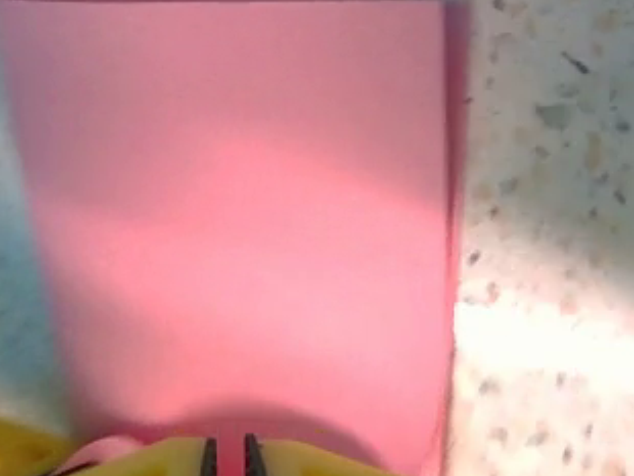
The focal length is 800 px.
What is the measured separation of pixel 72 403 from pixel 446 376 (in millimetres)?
103

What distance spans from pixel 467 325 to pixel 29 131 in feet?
0.33

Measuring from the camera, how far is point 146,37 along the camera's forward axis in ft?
0.45

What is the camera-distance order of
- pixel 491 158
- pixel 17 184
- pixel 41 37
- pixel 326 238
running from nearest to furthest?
pixel 491 158 → pixel 326 238 → pixel 41 37 → pixel 17 184

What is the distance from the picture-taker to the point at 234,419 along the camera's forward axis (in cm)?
16.1

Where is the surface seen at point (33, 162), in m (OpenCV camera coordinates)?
(-0.062, -0.016, 0.168)

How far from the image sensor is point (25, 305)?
18.9 cm

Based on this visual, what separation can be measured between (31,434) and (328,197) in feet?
0.33

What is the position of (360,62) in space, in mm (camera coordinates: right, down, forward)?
(6, -26, 118)

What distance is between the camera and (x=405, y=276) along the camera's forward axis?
0.418 feet

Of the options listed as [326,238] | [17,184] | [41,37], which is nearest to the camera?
[326,238]

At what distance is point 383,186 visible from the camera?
0.12 meters

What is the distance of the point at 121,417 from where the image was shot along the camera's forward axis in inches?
7.19

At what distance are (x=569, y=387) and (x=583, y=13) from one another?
52mm

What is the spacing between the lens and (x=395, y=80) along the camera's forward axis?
0.12 meters

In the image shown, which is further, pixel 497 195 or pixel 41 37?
pixel 41 37

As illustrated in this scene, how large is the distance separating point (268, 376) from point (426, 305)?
39mm

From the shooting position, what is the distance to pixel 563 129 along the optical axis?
4.19 inches

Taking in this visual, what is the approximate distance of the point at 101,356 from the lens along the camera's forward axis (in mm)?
178

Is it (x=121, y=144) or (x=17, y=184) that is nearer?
(x=121, y=144)

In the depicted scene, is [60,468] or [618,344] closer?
[618,344]

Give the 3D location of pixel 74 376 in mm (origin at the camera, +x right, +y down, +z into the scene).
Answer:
(-58, 33, 188)
